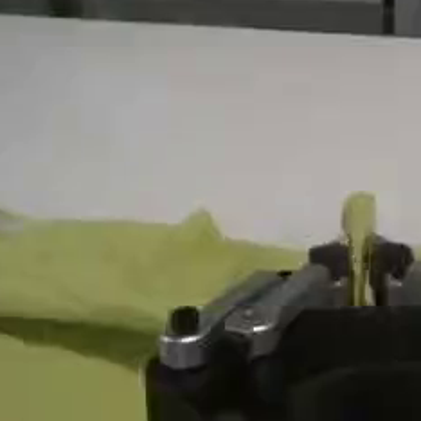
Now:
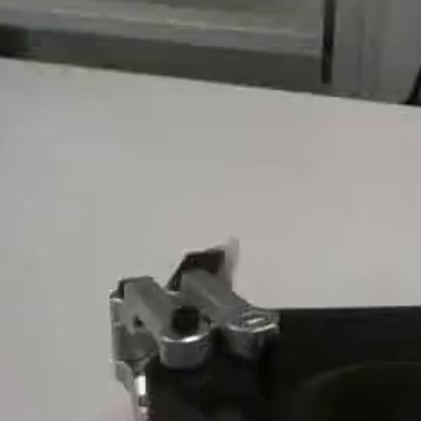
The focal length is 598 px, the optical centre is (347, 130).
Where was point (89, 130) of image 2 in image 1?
[141, 87]
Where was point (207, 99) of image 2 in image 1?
[264, 49]
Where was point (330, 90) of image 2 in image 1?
[393, 38]
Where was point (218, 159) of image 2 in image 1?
[279, 111]
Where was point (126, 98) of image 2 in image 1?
[179, 52]
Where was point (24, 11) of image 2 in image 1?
out of view
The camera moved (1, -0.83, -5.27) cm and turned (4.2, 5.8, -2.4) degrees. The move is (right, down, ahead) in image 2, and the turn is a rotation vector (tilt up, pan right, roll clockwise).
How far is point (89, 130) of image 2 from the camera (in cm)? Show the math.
In image 1: (141, 87)
Lens distortion: small
Corrected for the turn = (141, 87) rotated by (-4.2, -5.8, 2.4) degrees = (73, 120)
Shift in x = 73 − 89 = -16 px
Pixels from centre = 73 − 347 = -274 px
Depth = (focal length × move right − pixels from centre × move ahead) / shift = (598 × 1 − (-274) × (-5.27)) / (-16) = (598 − 1443.98) / (-16) = -845.98 / (-16) = 52.9 cm
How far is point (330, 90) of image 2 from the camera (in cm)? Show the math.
In image 1: (393, 38)
Lens distortion: small
Corrected for the turn = (393, 38) rotated by (-4.2, -5.8, 2.4) degrees = (335, 83)
Shift in y = 83 − 90 = -7 px, too small to triangulate
Depth ≈ 104.1 cm
